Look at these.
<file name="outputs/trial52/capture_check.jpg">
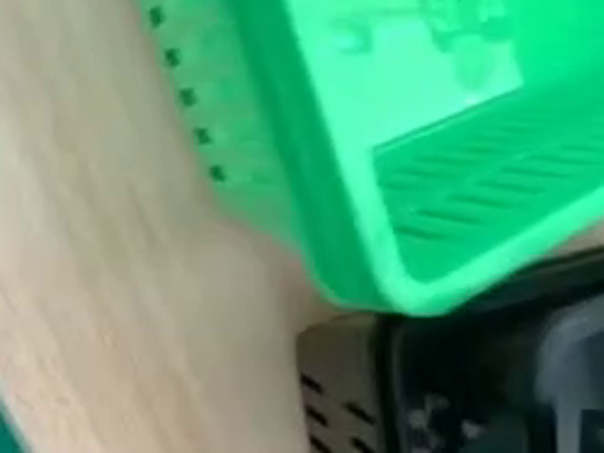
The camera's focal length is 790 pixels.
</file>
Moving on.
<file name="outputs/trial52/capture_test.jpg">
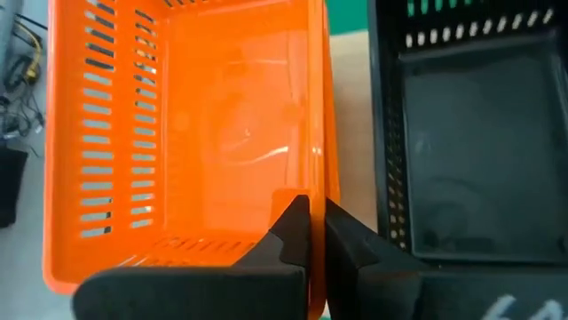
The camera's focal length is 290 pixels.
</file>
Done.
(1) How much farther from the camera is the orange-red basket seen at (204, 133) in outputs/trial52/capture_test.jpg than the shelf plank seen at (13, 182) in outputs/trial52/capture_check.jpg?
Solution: 3.2 cm
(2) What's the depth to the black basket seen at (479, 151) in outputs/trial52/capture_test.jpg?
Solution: approx. 16.1 cm
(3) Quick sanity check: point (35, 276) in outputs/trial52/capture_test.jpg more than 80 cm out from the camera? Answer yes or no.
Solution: yes
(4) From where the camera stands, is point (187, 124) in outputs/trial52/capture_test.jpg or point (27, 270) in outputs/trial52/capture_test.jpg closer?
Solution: point (187, 124) in outputs/trial52/capture_test.jpg
